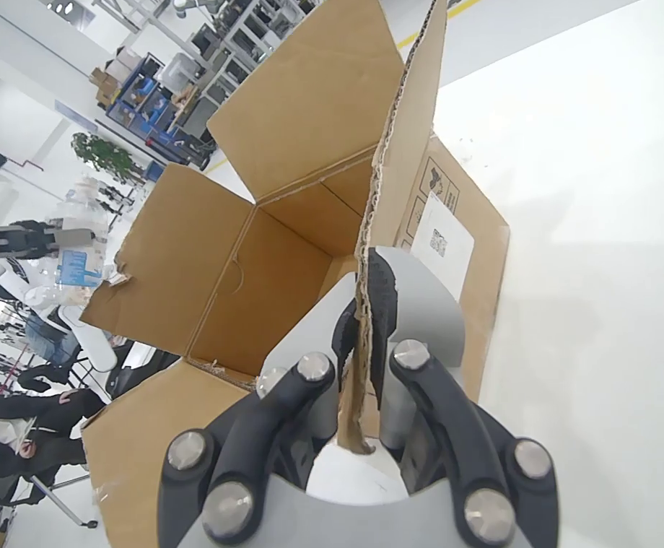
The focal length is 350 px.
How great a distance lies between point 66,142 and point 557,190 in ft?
23.167

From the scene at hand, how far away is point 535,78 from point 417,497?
533 millimetres

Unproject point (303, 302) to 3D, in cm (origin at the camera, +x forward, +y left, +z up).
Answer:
(51.7, 4.6, -4.5)

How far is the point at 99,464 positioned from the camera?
0.913 ft

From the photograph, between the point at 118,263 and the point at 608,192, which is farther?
the point at 118,263

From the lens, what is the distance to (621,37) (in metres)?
0.346

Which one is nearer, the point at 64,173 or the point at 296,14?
the point at 296,14

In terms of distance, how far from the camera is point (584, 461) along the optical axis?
22.3cm

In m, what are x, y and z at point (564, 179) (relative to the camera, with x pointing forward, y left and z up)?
(0.334, -0.238, 0.098)

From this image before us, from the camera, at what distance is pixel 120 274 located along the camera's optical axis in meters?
0.389

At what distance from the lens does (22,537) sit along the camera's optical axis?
322.3 centimetres

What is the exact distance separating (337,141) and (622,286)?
0.941 ft

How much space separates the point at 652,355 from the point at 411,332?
0.250 m

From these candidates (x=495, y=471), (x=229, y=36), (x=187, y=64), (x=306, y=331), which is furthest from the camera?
(x=187, y=64)

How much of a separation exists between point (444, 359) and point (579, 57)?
49.2 cm

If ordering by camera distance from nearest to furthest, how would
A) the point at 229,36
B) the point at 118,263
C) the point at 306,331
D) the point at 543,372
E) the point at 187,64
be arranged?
1. the point at 306,331
2. the point at 543,372
3. the point at 118,263
4. the point at 229,36
5. the point at 187,64

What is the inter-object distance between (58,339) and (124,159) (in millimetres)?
4466

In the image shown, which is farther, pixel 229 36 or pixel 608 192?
pixel 229 36

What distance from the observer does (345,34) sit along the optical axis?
272 mm

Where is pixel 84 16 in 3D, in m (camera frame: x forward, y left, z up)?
(5.183, 3.708, 3.837)

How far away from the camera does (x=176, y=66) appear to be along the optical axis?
503.1cm

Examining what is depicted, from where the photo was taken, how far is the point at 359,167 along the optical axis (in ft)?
1.150

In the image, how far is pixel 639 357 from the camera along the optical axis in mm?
225
